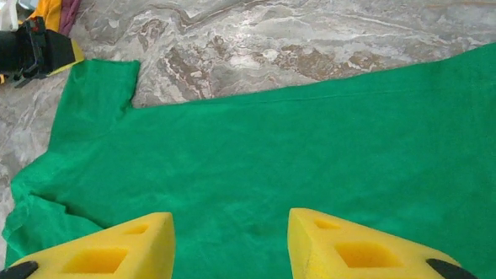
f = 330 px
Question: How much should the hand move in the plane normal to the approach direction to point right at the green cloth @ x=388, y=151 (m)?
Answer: 0.121 right, then 0.067 down

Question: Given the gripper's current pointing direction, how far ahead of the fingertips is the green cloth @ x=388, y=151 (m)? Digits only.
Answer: 0.137

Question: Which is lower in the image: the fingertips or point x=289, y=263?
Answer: point x=289, y=263

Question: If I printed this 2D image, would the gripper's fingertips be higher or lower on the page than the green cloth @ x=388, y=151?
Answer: lower

